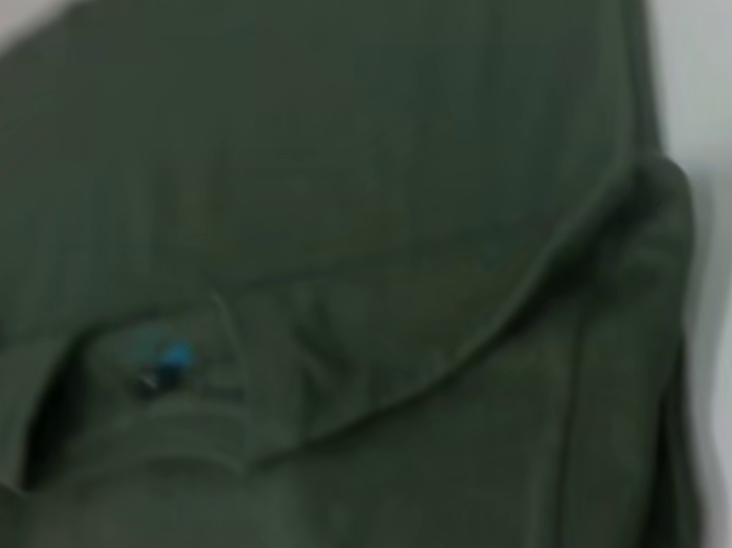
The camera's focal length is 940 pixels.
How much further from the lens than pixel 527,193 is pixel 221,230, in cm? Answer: Just about 11 cm.
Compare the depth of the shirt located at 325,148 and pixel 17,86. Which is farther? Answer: Farther: pixel 17,86
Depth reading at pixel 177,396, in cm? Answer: Estimated at 44 cm.
